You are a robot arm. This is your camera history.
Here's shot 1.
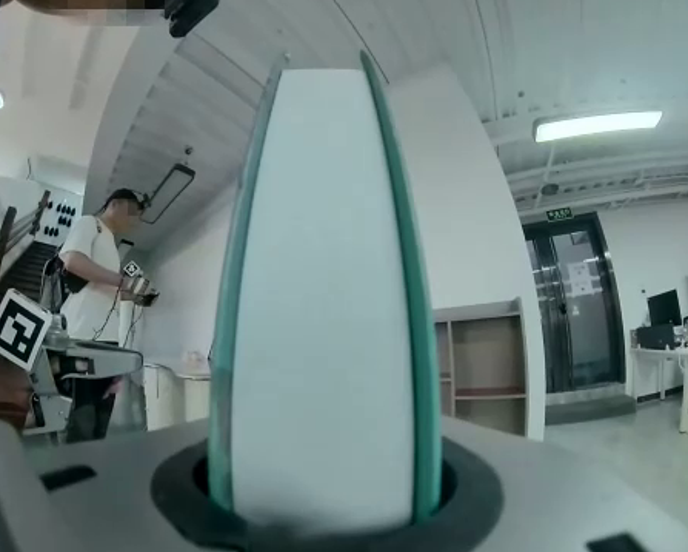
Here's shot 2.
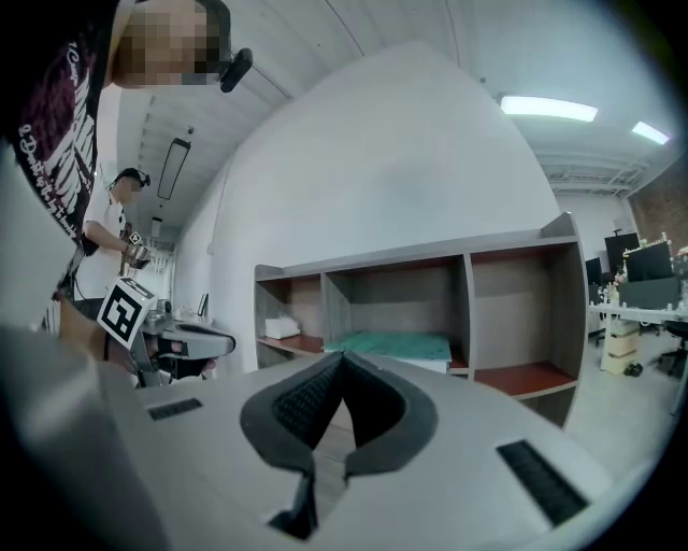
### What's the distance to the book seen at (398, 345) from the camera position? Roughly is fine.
0.3 m

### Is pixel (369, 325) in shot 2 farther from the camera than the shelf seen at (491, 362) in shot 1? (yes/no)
no

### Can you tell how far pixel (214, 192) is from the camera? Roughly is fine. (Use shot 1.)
2.4 m

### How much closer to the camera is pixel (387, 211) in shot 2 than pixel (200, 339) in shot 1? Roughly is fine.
1.4 m

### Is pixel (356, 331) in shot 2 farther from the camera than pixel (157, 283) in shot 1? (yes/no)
no

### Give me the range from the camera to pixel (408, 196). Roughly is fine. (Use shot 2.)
0.4 m

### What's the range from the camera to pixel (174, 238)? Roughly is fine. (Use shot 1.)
2.9 m

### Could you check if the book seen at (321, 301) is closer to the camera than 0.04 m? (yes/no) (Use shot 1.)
no

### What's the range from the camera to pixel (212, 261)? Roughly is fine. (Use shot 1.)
2.0 m

